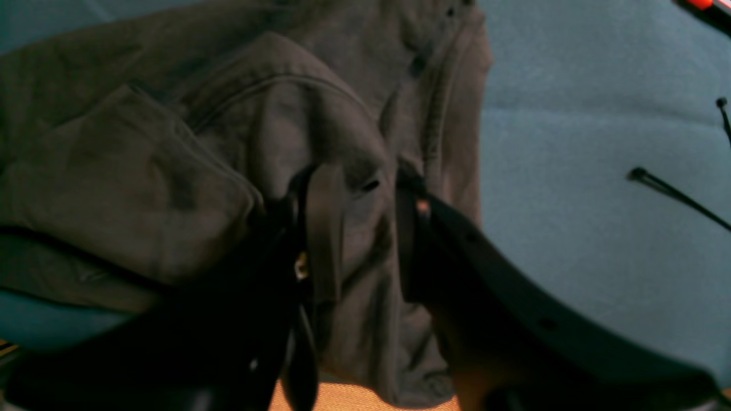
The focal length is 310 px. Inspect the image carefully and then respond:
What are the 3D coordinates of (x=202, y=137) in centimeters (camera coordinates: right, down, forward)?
(-7.7, -3.3, 14.9)

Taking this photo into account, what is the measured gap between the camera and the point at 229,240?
14.2 centimetres

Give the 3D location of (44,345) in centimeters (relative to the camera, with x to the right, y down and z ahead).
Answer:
(-18.4, 8.0, 17.6)

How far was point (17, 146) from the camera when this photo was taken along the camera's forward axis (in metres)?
0.162

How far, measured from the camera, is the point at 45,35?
0.558 ft

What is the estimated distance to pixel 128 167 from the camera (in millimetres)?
149

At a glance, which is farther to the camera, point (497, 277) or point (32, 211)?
point (32, 211)

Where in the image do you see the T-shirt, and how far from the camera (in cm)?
(171,172), 14.7 cm

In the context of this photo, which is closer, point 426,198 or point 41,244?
point 426,198

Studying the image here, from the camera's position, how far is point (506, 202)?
6.93 inches

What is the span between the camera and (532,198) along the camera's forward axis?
6.94 inches

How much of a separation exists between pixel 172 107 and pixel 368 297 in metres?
0.134

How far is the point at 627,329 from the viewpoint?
182 millimetres

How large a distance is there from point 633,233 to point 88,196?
292 mm

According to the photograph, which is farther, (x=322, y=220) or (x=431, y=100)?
(x=431, y=100)

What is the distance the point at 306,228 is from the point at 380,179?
0.255 ft

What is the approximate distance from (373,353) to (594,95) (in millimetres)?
182

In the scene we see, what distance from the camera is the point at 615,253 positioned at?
179 mm
